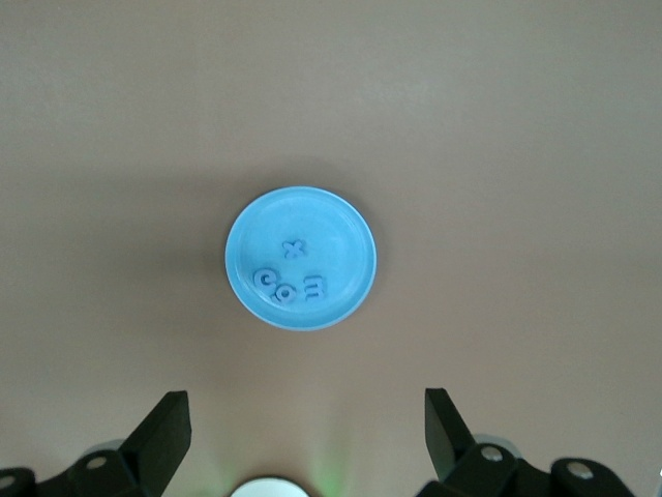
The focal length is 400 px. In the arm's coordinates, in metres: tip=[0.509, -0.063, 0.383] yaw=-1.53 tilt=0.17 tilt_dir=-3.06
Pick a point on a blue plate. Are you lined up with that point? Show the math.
Blue plate: pixel (245, 230)
Spot straight below the gripper: (319, 214)
Offset right in the picture ≈ -0.097 m
Offset up in the picture ≈ -0.018 m
Picture right, in the arm's axes = (cos(yaw), sin(yaw)) = (cos(-1.53), sin(-1.53)) = (0.041, -0.999)
Picture up, in the arm's axes = (-sin(yaw), cos(yaw)) = (0.999, 0.041)
Move = offset right * picture right + offset up * picture up = -0.097 * (0.041, -0.999) + (-0.018) * (0.999, 0.041) = (-0.022, 0.096) m
Target = tip + move = (0.509, -0.063) + (-0.022, 0.096) = (0.487, 0.033) m
Distance to move = sqrt((-0.022)^2 + 0.096^2) = 0.098 m
Lined up (within 0.02 m)? 0.098 >= 0.02, so no
